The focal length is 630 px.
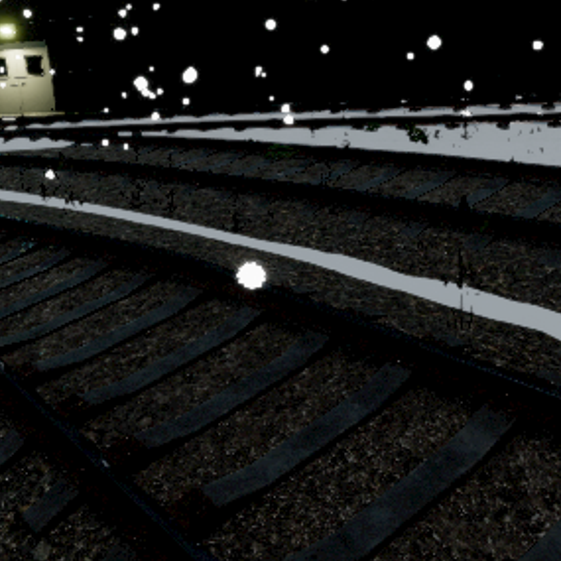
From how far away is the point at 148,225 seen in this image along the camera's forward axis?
832 centimetres

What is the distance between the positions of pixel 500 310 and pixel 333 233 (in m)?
2.28

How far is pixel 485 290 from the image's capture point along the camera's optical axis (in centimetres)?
594

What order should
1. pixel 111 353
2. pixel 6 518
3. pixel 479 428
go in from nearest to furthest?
pixel 6 518 → pixel 479 428 → pixel 111 353

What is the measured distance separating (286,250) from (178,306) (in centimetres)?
186

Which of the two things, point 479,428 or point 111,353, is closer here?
point 479,428

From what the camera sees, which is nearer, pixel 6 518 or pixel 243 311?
pixel 6 518

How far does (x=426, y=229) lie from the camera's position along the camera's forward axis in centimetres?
710

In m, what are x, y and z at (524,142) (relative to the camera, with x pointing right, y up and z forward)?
(4.21, 2.48, 11.15)

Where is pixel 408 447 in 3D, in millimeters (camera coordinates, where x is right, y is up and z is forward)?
(703, -890, 3974)

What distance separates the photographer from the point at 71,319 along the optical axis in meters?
5.60

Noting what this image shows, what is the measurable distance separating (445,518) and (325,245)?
3999 millimetres

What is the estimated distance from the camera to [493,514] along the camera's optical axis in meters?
3.51

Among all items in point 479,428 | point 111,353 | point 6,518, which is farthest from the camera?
point 111,353

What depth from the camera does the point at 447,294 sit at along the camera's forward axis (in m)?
5.92

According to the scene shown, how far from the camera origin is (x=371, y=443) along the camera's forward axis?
4.02 m

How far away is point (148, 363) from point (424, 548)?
239 centimetres

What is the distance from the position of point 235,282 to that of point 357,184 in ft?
12.9

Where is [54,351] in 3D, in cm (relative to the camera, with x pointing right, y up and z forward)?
(-184, -53, 518)

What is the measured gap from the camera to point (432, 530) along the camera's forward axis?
135 inches

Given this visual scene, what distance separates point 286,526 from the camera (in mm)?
3473

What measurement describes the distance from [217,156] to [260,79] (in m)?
7.16

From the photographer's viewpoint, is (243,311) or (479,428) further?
(243,311)
